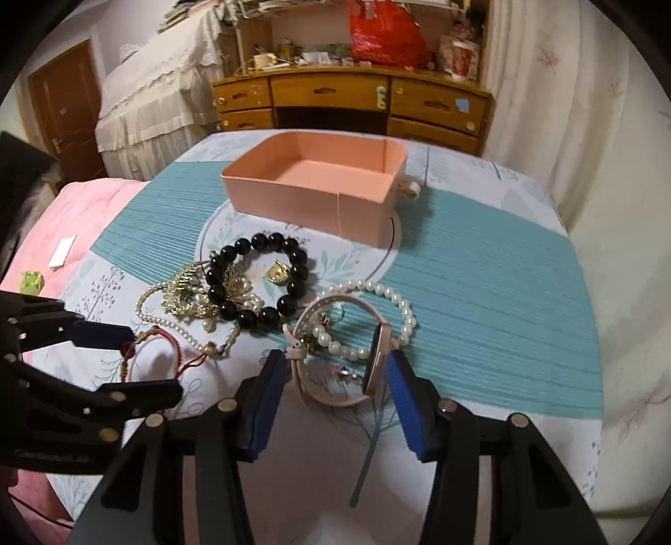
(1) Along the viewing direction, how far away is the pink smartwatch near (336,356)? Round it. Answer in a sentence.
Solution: The distance from the camera to the pink smartwatch near (336,356) is 17 cm.
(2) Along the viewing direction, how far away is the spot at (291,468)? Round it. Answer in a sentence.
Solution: The picture puts the spot at (291,468) at a depth of 12 cm.
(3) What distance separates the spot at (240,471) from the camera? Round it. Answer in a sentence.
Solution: The camera is separated from the spot at (240,471) by 12 cm.
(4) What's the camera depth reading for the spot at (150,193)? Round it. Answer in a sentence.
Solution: From the lens, the spot at (150,193) is about 32 cm away.
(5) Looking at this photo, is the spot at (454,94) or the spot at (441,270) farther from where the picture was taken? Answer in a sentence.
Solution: Of the spot at (454,94) and the spot at (441,270), the one with the larger depth is the spot at (454,94).
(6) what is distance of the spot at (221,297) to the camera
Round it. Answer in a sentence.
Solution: The scene depth at the spot at (221,297) is 17 cm.
